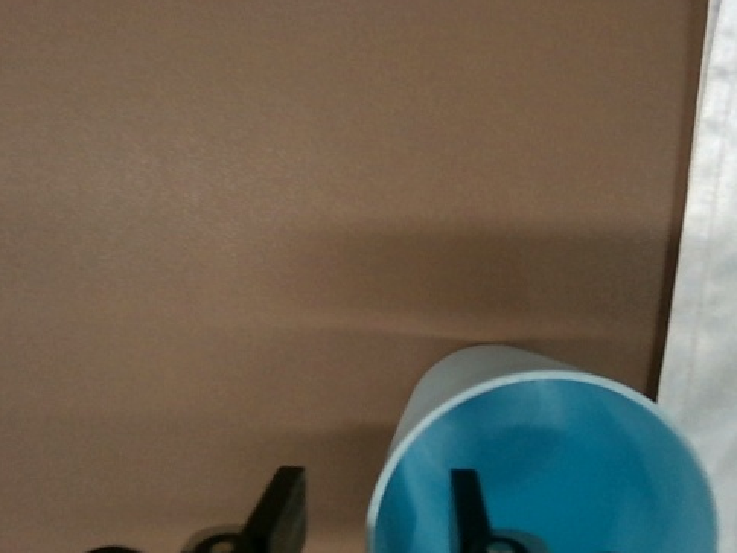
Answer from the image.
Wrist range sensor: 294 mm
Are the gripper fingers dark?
Yes, they're black.
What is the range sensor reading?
294 mm
How far does the camera sit from the point at (87, 445)? Round it. Tell me briefly.
Approximately 21 cm.
Report the depth value at the point at (134, 169). Round it. Tell me briefly.
It's roughly 20 cm from the lens.
Not the pixel distance, the real one: how far is the cup at (577, 456) from the point at (125, 3)? Round it. Tell me briefly.
I'd say 21 cm.
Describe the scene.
A cup with a white outside and a blue inside sits at the lower right on a plain brown surface. Dark gripper fingers reach in from the bottom edge, one of them in front of the cup's opening. A whitish, fabric-like material runs along the right side.
If I'm looking through this camera, how far away is the cup at (577, 456)? Round it. Tell me briefly.
Around 19 cm.
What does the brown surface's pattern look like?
Plain, with no printed pattern
